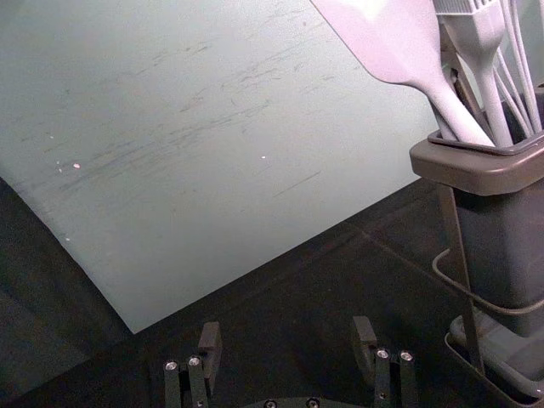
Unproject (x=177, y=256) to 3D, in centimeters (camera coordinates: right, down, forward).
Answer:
(-20.2, 12.0, 70.3)

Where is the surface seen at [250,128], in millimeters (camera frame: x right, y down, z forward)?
(-47, -142, 677)

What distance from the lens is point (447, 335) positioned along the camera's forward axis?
34.6cm

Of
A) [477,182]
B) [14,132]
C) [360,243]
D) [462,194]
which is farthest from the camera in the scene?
[14,132]

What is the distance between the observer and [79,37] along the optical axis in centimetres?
54.5

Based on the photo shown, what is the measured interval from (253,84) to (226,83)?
54 millimetres

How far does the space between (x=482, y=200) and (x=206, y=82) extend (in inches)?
21.10

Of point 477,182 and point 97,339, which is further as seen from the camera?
point 97,339

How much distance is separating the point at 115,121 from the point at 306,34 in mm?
401

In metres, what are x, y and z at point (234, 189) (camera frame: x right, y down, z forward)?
(-0.082, -0.019, 0.702)

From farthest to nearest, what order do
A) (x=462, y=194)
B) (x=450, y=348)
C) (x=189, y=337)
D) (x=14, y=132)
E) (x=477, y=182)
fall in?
1. (x=14, y=132)
2. (x=189, y=337)
3. (x=450, y=348)
4. (x=462, y=194)
5. (x=477, y=182)

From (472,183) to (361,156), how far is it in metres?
0.60

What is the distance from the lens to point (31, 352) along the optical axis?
561mm

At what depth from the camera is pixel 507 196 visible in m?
0.20

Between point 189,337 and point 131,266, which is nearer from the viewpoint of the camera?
point 189,337

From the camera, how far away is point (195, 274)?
729 millimetres

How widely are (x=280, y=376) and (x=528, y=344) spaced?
239mm

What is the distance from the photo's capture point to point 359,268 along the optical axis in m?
0.45

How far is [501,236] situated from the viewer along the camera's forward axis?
215 millimetres

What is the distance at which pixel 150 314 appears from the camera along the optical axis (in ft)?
2.36

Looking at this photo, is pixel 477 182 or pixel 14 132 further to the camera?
pixel 14 132

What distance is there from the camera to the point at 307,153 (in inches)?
28.82

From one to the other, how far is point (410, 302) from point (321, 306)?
0.346ft
